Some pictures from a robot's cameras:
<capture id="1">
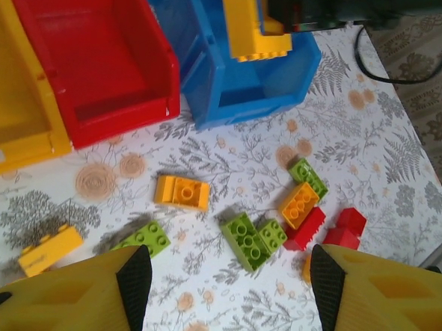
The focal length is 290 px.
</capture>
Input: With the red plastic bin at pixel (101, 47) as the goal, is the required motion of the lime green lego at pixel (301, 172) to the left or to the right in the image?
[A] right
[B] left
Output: [B] left
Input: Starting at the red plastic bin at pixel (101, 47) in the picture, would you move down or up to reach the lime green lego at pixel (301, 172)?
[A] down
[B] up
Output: [A] down
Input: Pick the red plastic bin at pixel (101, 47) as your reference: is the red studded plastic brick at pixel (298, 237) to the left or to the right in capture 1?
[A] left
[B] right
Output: [B] right
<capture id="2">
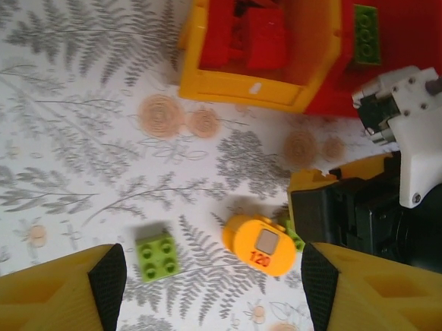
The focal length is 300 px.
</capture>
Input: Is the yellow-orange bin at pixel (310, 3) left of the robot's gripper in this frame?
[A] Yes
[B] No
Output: [B] No
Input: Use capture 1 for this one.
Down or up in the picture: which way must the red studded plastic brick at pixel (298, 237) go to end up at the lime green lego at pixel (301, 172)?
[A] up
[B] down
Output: [A] up
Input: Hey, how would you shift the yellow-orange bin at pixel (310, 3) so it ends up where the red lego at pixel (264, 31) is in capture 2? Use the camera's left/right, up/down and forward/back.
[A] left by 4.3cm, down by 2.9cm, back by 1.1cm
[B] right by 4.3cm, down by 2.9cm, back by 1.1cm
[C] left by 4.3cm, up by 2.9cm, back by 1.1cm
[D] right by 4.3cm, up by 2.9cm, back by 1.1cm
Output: [A] left by 4.3cm, down by 2.9cm, back by 1.1cm
